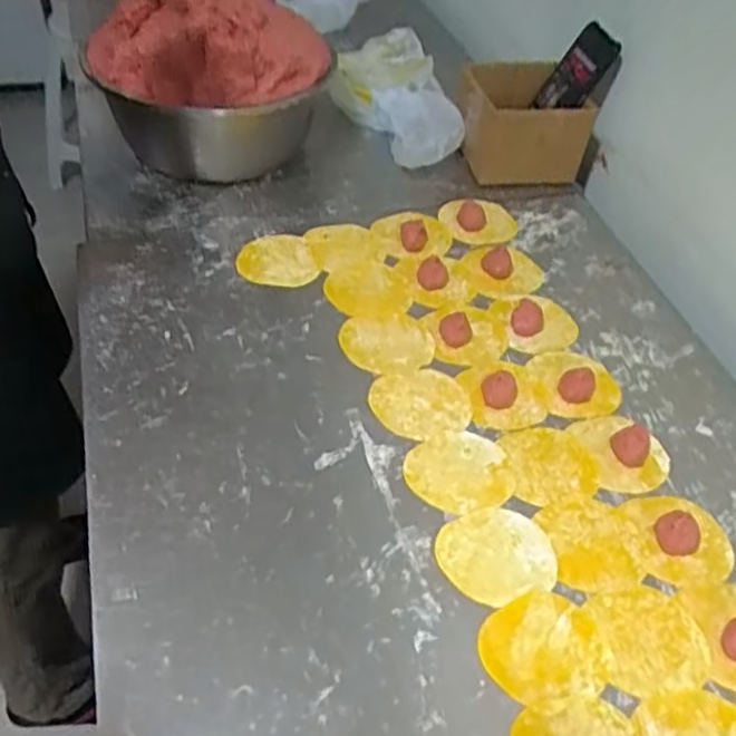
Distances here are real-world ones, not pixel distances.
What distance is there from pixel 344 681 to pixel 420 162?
62.9 centimetres

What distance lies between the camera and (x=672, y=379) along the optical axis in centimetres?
71.3

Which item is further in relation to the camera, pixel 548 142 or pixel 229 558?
pixel 548 142

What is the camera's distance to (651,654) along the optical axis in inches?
20.82

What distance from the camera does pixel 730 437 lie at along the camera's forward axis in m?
0.67

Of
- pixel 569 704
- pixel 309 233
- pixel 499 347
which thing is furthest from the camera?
pixel 309 233

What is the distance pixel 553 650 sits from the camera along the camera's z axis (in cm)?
52.3

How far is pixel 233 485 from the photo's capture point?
0.60m

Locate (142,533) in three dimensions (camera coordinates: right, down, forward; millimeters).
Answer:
(-169, 124, 558)

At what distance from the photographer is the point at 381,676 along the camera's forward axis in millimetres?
504

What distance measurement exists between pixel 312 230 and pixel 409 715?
505 millimetres

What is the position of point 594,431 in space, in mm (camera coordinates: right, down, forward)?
(201, 56, 660)

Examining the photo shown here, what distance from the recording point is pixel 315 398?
2.180 feet

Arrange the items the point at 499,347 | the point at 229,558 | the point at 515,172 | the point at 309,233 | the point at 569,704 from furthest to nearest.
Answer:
the point at 515,172 → the point at 309,233 → the point at 499,347 → the point at 229,558 → the point at 569,704

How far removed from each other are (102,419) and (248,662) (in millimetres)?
248

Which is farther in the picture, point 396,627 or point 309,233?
point 309,233

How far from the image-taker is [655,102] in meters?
0.87

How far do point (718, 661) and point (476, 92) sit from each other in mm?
693

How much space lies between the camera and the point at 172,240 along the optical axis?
0.81m

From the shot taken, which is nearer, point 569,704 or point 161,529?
point 569,704

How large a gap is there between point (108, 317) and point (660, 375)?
0.53 meters

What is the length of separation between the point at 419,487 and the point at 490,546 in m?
0.07

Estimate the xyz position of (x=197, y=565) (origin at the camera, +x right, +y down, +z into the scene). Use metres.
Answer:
(-0.125, 0.146, 0.548)
